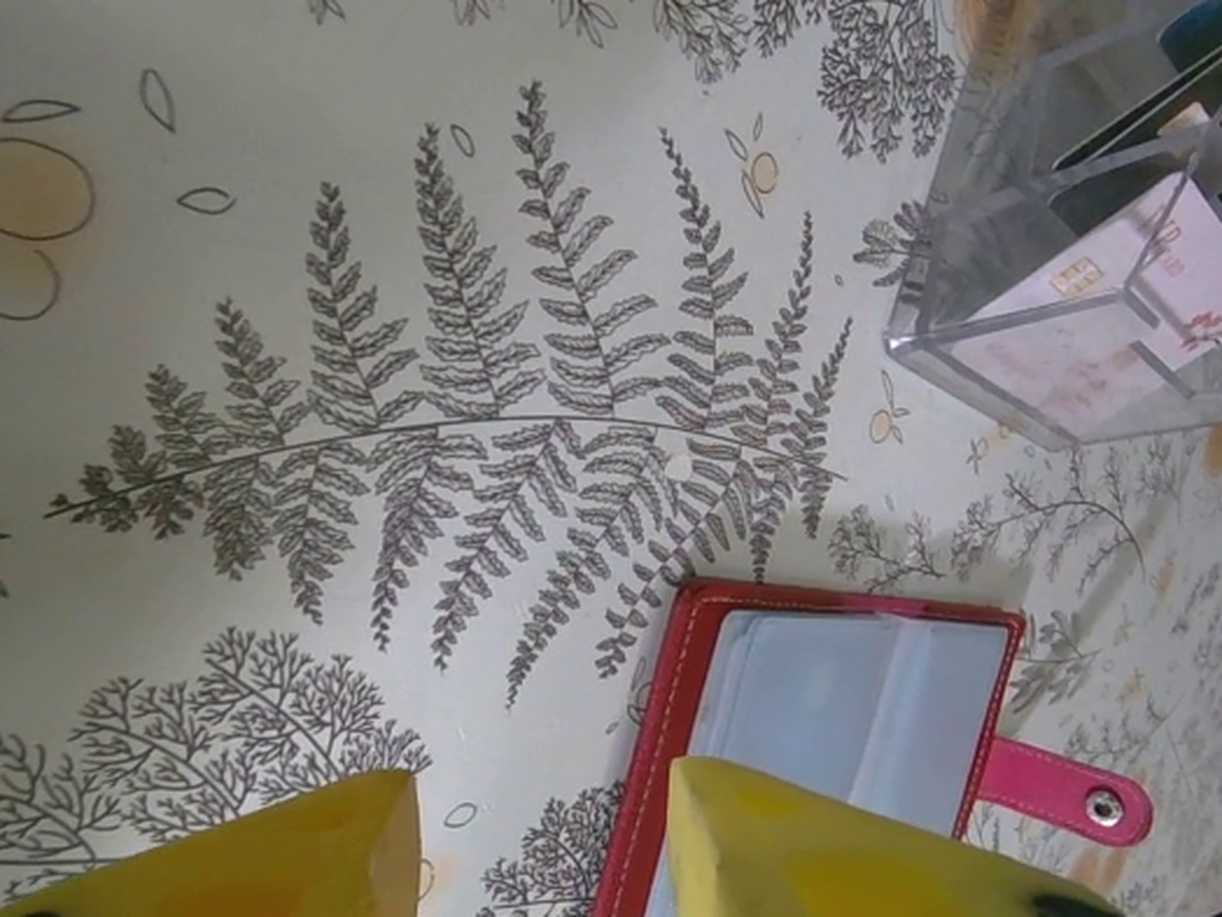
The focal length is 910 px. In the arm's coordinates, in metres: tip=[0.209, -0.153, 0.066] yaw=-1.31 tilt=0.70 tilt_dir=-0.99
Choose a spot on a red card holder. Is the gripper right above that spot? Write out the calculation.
Red card holder: pixel (1104, 806)
Going straight down, the gripper lands at: (314, 641)
Gap right in the image ≈ 0.228 m
Gap up in the image ≈ -0.108 m
Image right, in the arm's axes = (cos(yaw), sin(yaw)) = (cos(-1.31), sin(-1.31)) = (0.258, -0.966)
Image up, in the arm's axes = (-sin(yaw), cos(yaw)) = (0.966, 0.258)
Move = gap right * image right + gap up * image up = 0.228 * (0.258, -0.966) + (-0.108) * (0.966, 0.258) = (-0.046, -0.248) m
New position = tip + move = (0.209, -0.153) + (-0.046, -0.248) = (0.163, -0.401) m
Distance to move = sqrt((-0.046)^2 + (-0.248)^2) = 0.252 m
Lined up (within 0.02 m)? 0.252 >= 0.02, so no
